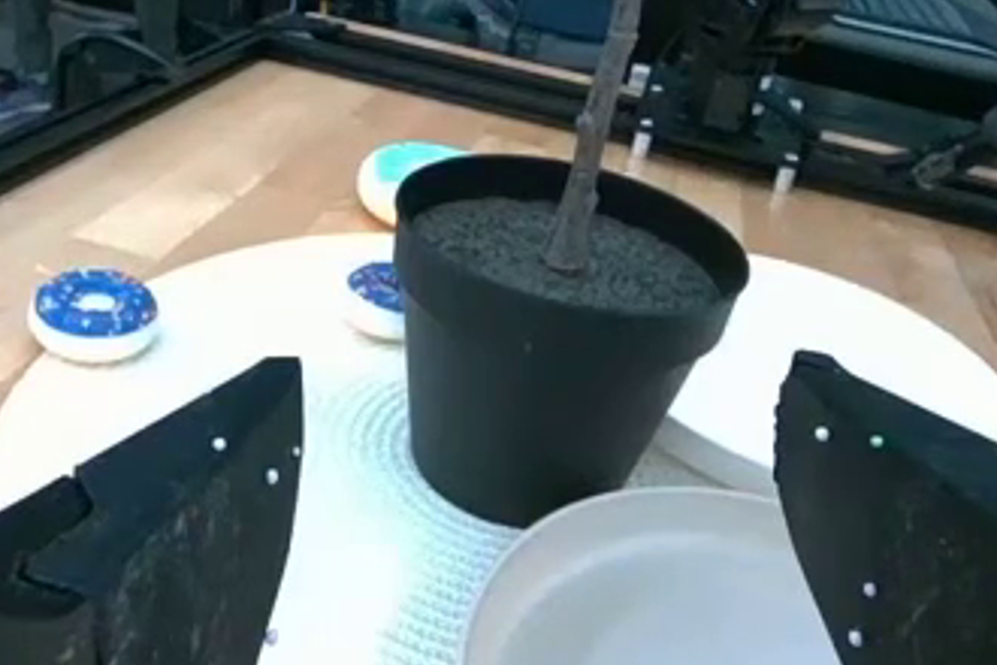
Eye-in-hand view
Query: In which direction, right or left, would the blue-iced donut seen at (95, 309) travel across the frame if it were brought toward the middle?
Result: right
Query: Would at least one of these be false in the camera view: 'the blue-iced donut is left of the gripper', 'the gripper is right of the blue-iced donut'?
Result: no
